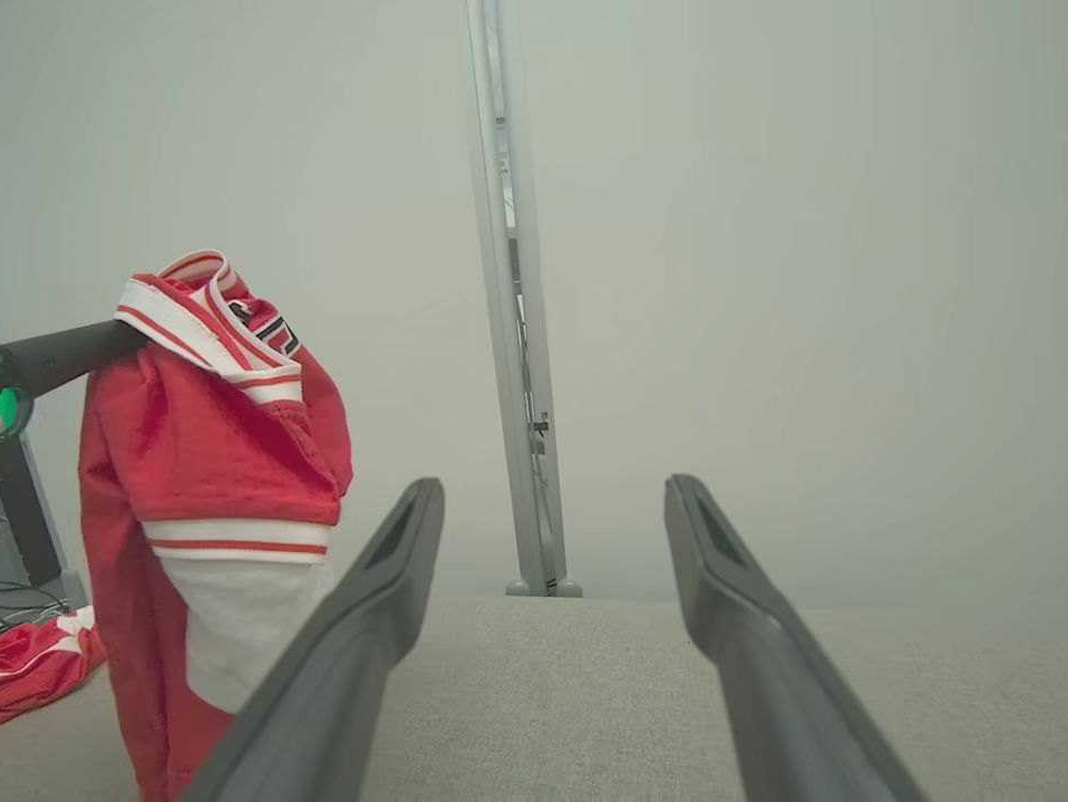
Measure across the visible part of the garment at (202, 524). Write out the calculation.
Real size: about 11.7 cm
Opposite edges: (81, 532), (339, 517)
Size in the image = sqrt((339 - 81)^2 + (532 - 517)^2) = 258 px
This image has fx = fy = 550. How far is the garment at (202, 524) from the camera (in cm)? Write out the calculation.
Distance from the camera = focal length * real size / size in the image = 550 * 11.7 / 258 = 24.9 cm
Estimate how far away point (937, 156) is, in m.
0.59
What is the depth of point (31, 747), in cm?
37.5
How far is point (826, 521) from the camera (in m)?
0.72
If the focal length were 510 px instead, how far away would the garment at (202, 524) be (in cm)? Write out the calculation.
Distance from the camera = focal length * real size / size in the image = 510 * 11.7 / 258 = 23.1 cm
